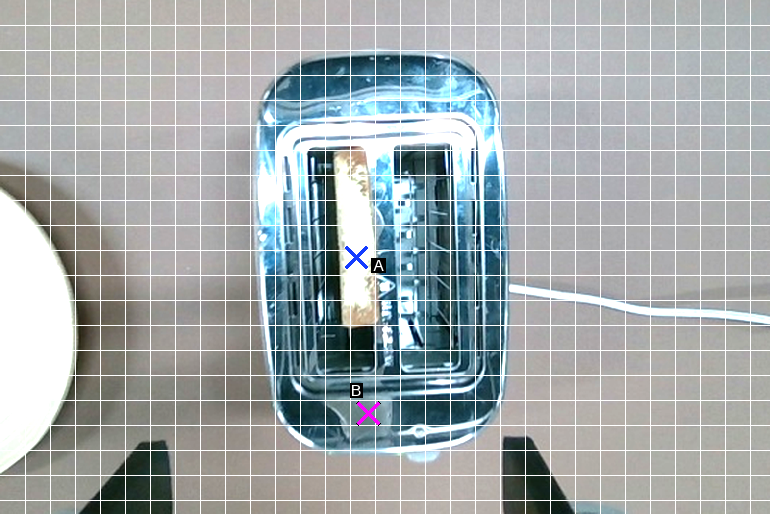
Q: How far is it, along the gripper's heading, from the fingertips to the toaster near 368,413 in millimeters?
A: 182 millimeters
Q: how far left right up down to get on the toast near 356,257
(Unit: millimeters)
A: right 3 millimeters; up 33 millimeters
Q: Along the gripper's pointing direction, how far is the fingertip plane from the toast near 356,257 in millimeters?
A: 164 millimeters
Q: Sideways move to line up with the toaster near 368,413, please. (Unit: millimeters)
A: right 9 millimeters
